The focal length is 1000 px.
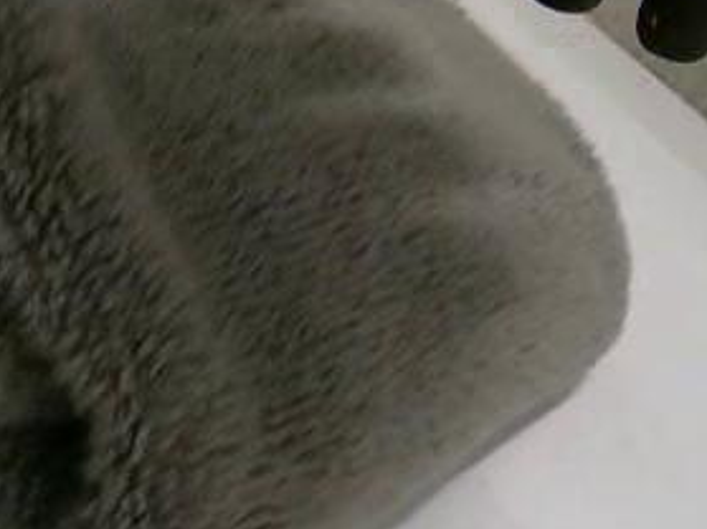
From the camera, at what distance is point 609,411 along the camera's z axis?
0.28 meters

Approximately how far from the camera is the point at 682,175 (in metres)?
0.53

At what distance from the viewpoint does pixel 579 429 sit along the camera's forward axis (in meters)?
0.26

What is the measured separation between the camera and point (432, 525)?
194mm

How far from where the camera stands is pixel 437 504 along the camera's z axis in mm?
200

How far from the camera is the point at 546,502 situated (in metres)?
0.22

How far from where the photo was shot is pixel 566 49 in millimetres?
614

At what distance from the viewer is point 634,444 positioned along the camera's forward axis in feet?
0.89

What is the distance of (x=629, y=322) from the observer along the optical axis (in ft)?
1.08
